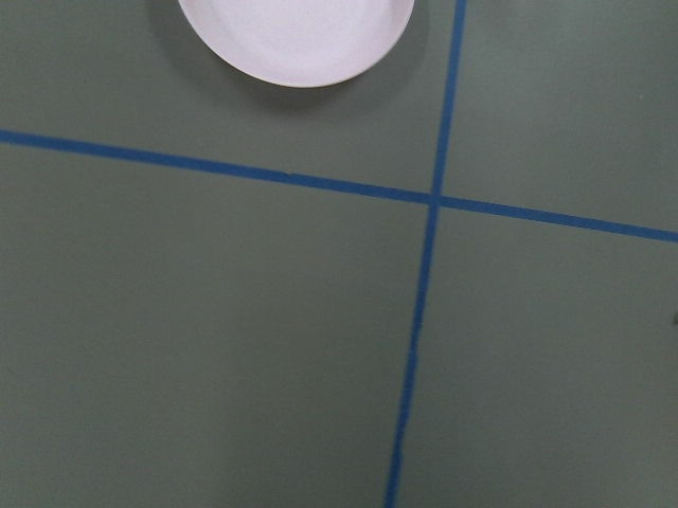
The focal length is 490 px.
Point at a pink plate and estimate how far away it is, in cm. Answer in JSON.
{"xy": [290, 42], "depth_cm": 39.5}
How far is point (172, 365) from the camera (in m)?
0.392
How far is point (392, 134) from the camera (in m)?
0.419
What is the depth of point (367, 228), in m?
0.418
